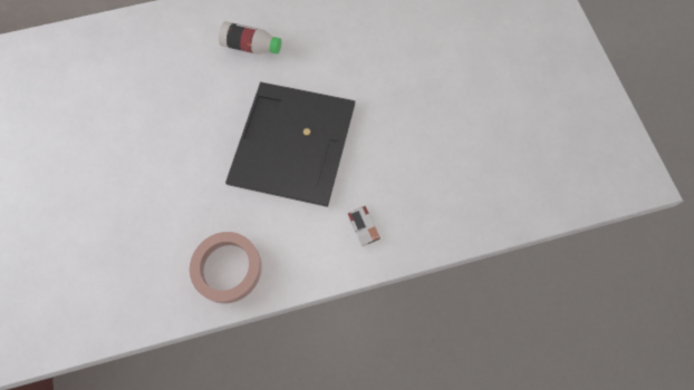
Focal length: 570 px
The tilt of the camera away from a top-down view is 19 deg.
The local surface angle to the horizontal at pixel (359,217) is 0 deg.
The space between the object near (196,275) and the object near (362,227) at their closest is 155 millimeters.
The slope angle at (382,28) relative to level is 0 deg.
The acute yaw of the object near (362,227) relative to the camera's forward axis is 18 deg.
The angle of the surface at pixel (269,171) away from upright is 90 deg.
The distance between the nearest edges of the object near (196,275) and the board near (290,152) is 80 millimeters.
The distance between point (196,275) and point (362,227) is 267 millimeters.
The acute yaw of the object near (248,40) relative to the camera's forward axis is 70 deg.
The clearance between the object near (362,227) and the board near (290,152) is 34 millimeters.
